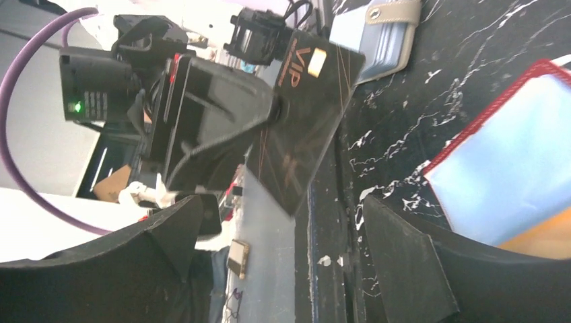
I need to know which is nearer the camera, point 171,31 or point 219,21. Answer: Point 171,31
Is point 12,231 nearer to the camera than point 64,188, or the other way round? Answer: Point 12,231
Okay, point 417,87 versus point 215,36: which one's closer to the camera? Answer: Point 417,87
